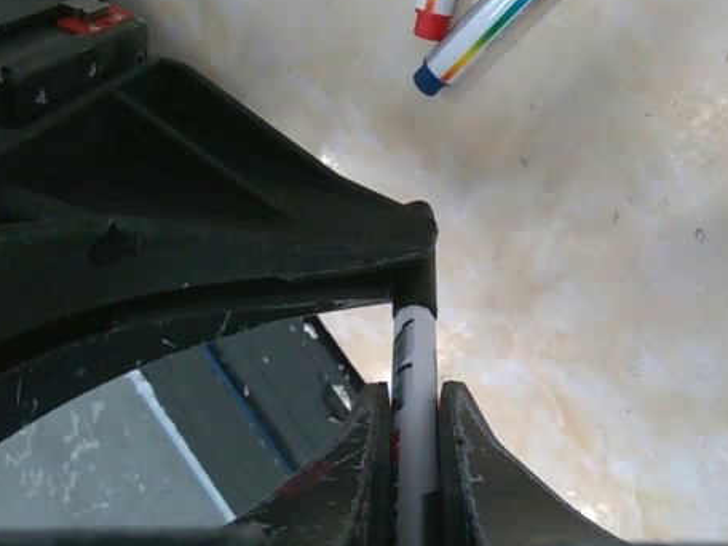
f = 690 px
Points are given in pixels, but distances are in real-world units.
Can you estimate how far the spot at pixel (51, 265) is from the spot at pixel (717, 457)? About 6.8 in
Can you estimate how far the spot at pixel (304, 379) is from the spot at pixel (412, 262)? About 5.0 in
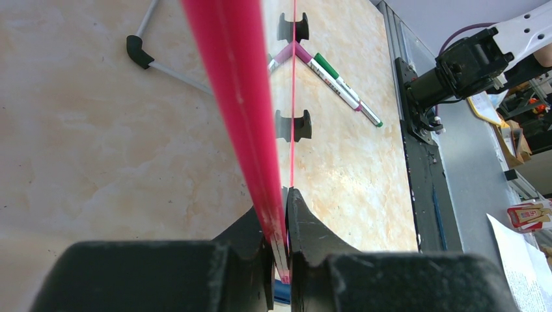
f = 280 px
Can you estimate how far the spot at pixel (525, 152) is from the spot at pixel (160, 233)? About 187.4 in
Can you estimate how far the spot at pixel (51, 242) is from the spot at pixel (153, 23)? About 7.0 in
